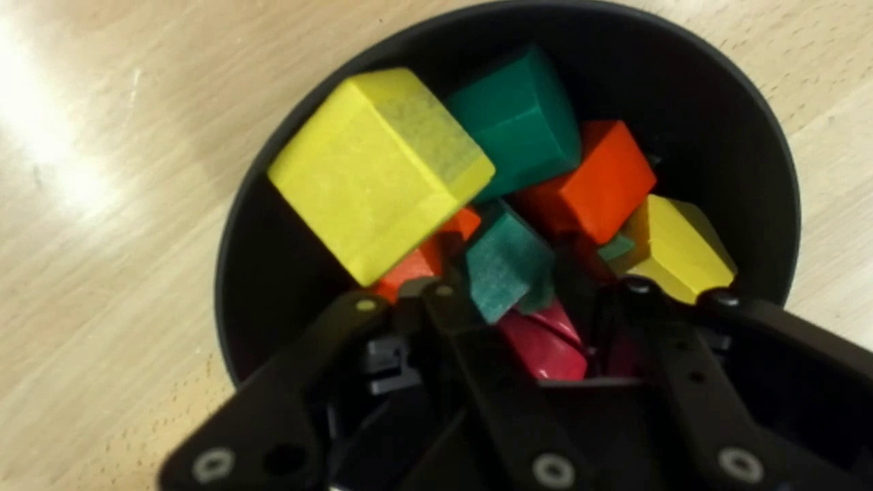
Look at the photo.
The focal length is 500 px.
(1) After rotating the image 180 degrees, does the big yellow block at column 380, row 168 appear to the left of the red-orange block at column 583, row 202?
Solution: No.
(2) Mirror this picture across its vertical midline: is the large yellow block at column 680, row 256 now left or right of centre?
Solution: Left.
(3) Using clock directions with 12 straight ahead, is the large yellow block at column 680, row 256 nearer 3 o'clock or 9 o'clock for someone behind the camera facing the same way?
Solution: 3 o'clock.
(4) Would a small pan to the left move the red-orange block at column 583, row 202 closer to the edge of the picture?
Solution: Yes.
